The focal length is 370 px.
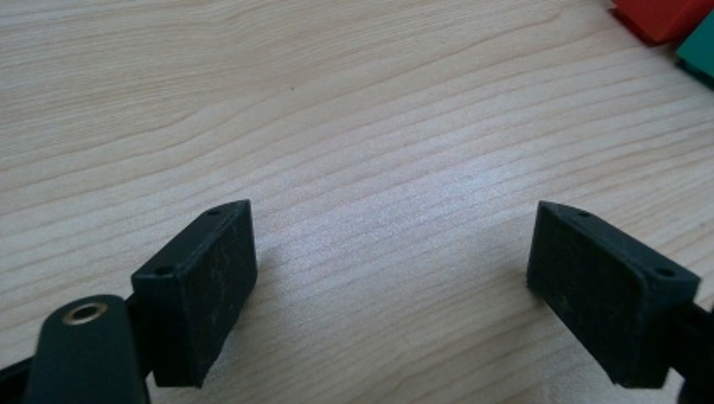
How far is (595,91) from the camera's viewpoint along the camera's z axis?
137 mm

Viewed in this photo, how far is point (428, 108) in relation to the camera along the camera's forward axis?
13.3 centimetres

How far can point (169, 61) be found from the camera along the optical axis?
14.4cm

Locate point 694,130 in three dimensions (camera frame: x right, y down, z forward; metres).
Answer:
(0.119, -0.025, 0.128)

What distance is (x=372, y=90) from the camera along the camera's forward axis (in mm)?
137

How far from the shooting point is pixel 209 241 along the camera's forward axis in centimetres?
6.7

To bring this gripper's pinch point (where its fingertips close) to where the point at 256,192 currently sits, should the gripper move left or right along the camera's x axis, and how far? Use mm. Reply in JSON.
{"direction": "left", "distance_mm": 41}

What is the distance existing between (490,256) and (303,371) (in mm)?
60

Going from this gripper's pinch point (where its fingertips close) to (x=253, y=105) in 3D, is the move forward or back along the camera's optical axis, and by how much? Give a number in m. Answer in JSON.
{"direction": "forward", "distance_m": 0.020}

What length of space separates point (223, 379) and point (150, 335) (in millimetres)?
39

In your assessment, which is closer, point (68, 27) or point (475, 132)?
point (475, 132)

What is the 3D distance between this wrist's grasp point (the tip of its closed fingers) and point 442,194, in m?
0.020

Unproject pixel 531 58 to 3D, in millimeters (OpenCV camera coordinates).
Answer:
(70, -58, 146)

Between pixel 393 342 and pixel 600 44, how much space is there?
14.7 cm

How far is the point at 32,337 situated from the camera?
94 mm

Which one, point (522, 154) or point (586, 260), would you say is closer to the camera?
point (586, 260)

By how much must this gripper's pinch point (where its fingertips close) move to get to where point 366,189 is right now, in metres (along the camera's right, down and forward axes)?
(-0.007, -0.012, 0.003)

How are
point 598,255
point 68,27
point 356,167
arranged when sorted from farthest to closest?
point 68,27 > point 356,167 > point 598,255

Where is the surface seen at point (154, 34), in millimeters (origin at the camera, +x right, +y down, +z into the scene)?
(-85, -70, 152)

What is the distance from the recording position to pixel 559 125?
12.9 centimetres

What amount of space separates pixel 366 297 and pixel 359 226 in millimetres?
21

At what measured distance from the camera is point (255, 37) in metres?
0.151

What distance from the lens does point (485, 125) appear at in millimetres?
129

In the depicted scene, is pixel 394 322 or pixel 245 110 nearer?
pixel 394 322

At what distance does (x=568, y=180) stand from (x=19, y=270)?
0.167m

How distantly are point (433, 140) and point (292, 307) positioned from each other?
72mm

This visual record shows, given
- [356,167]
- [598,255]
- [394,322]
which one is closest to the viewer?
[598,255]
